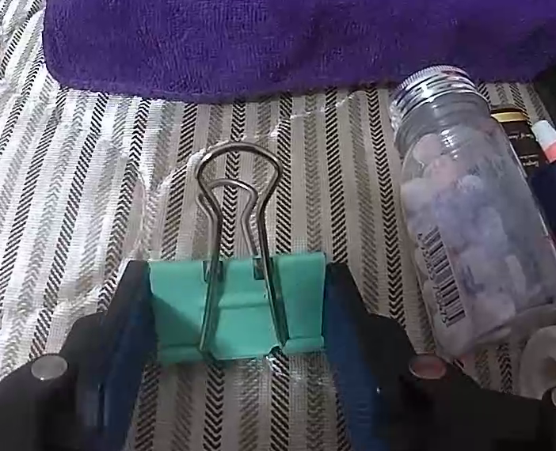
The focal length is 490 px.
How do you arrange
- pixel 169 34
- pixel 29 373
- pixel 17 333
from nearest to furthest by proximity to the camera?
pixel 29 373 < pixel 17 333 < pixel 169 34

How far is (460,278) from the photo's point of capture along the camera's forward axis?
117 mm

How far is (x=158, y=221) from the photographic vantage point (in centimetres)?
13.7

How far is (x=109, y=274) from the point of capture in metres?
0.13

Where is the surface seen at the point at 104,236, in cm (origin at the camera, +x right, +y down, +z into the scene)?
(-4.9, 0.4, 13.3)

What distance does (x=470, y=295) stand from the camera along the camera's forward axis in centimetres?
11.4

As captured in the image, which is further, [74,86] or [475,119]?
[74,86]

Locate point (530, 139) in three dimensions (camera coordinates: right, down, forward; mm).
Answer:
(90, -27, 154)

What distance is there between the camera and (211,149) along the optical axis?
0.495 ft

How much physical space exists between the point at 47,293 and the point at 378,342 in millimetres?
89

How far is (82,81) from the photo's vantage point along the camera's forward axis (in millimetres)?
153

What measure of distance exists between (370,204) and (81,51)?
10.6 centimetres

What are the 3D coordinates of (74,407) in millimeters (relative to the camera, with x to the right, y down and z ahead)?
(-31, 30, 69)

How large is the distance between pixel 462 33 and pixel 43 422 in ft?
0.53

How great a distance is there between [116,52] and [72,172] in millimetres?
41

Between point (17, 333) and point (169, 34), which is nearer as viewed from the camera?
point (17, 333)

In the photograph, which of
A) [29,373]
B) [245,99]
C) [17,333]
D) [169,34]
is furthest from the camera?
[245,99]

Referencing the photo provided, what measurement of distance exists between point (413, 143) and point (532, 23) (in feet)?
0.24

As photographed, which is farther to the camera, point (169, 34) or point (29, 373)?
point (169, 34)

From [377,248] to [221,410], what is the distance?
0.06 metres

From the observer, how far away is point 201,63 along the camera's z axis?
145mm

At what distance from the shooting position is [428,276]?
12.7 cm

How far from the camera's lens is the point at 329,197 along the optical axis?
14.7cm
